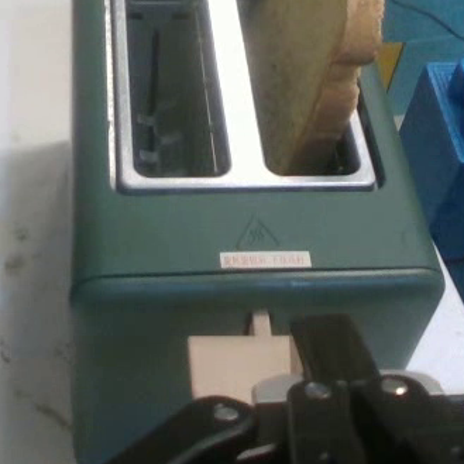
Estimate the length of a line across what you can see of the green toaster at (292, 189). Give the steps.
Actual size ≈ 12.3 cm
Endpoints: (74, 189), (412, 189)
Size in the image = 412 - 74 = 338 px
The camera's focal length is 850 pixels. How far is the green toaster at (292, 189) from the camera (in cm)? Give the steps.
Distance = focal length * actual size / size in the image = 850 * 12.3 / 338 = 30.9 cm
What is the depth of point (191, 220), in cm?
29.6
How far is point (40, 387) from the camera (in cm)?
42.8
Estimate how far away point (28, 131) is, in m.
0.538
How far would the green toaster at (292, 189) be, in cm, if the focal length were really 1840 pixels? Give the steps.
Distance = focal length * actual size / size in the image = 1840 * 12.3 / 338 = 67.0 cm
